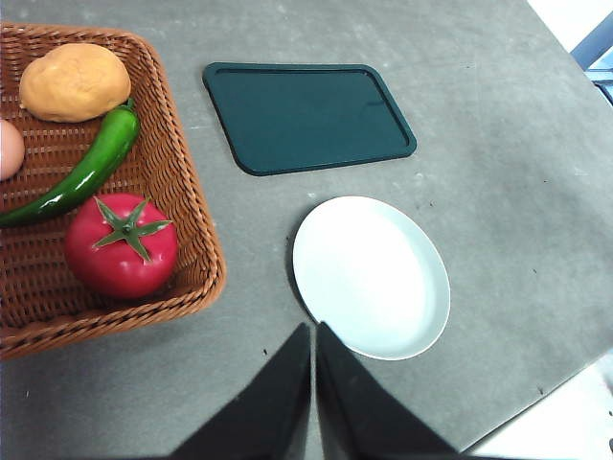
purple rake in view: NO
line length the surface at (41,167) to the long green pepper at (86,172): 52 mm
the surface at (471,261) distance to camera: 553 mm
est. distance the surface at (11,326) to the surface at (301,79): 439 mm
